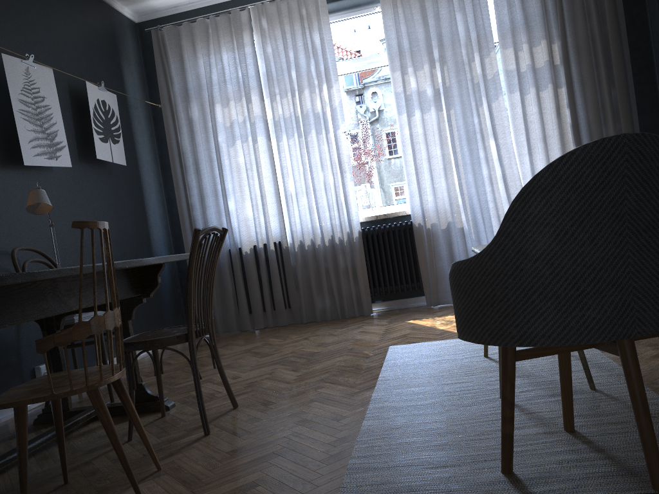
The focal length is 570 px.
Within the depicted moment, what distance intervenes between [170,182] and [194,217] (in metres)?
0.46

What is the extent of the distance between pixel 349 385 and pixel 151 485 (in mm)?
1076

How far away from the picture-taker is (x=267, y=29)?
489 centimetres

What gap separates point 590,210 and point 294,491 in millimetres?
1071

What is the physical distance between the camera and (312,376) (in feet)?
9.66

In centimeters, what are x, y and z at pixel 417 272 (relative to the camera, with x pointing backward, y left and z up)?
(-480, -74, -14)

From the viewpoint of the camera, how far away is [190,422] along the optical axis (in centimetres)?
245

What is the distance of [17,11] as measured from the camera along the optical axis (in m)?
3.67

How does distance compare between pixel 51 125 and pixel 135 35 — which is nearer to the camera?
pixel 51 125

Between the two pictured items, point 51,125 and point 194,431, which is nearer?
point 194,431

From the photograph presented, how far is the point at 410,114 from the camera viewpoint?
467cm

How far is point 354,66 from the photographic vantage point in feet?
16.9

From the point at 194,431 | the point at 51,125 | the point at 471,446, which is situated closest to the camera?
the point at 471,446

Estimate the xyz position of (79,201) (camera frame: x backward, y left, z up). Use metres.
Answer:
(-4.02, 1.76, 0.39)

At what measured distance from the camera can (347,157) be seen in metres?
4.83

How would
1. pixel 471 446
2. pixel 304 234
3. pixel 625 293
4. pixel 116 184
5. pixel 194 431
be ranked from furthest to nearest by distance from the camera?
pixel 304 234 > pixel 116 184 > pixel 194 431 > pixel 471 446 > pixel 625 293

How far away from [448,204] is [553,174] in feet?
11.4

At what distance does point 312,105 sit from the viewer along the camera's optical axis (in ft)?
15.9

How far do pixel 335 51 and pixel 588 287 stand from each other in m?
4.38

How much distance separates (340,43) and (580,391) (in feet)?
13.2

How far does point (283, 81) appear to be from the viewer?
4860mm

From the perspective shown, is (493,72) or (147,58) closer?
(493,72)

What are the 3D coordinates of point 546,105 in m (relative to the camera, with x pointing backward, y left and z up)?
(-4.49, -1.71, 1.19)
